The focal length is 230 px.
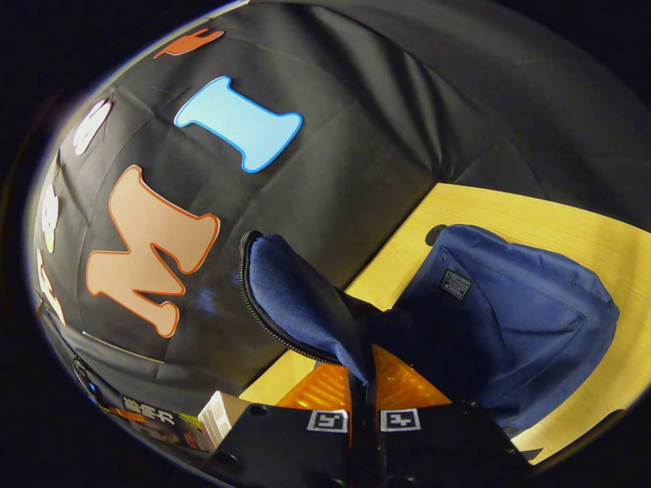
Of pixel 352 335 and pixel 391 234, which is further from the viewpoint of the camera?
pixel 391 234

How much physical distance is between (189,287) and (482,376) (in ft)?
1.724

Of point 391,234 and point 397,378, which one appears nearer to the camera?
point 397,378

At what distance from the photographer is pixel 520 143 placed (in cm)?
38.5

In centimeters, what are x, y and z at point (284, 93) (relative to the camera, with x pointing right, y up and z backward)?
(-10.3, 35.2, -35.7)

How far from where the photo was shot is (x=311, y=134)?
1.317ft

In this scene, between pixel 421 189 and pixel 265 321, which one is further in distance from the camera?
pixel 421 189

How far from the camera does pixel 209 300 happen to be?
437mm

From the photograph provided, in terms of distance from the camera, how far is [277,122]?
1.234ft

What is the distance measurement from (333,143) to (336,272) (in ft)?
1.093

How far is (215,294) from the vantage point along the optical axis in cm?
44.0

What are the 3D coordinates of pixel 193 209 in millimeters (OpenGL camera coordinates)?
(-261, 77, -376)

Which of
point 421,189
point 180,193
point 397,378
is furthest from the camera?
point 421,189

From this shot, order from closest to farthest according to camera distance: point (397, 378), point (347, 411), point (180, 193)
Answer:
point (347, 411) < point (397, 378) < point (180, 193)

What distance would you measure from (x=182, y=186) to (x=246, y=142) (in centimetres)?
15.6

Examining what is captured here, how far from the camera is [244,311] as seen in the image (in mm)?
481

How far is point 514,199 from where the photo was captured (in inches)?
11.52

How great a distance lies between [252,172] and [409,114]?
0.382 meters

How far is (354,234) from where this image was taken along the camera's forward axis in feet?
1.675

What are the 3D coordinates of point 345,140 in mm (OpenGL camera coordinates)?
(34, 249, -423)

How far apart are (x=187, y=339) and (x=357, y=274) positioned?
492 mm

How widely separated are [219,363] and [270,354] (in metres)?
0.164

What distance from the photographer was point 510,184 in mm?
448
